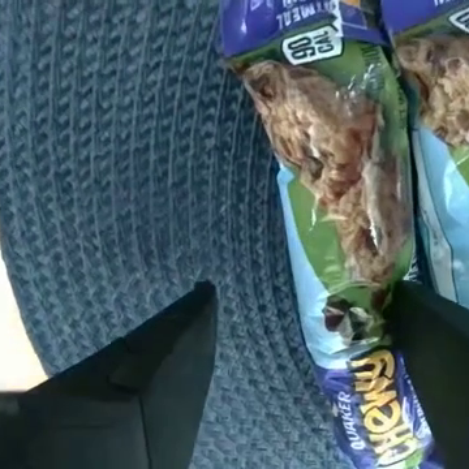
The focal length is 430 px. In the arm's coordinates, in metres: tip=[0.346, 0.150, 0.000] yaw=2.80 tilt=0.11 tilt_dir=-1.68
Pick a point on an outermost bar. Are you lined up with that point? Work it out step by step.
Outermost bar: pixel (349, 235)
Where the gripper would land: (316, 303)
Gap right in the picture ≈ 0.006 m
Gap up in the picture ≈ 0.022 m
Picture right, in the arm's axes = (cos(yaw), sin(yaw)) = (cos(2.80), sin(2.80)) = (-0.942, 0.335)
Picture up, in the arm's axes = (-sin(yaw), cos(yaw)) = (-0.335, -0.942)
Move = gap right × picture right + gap up × picture up = 0.006 × (-0.942, 0.335) + 0.022 × (-0.335, -0.942) = (-0.013, -0.019) m
New position = tip + move = (0.346, 0.150) + (-0.013, -0.019) = (0.333, 0.131) m
Distance to move = √((-0.013)² + (-0.019)²) = 0.023 m
Lined up (within 0.02 m)? 0.023 ≥ 0.02, so no
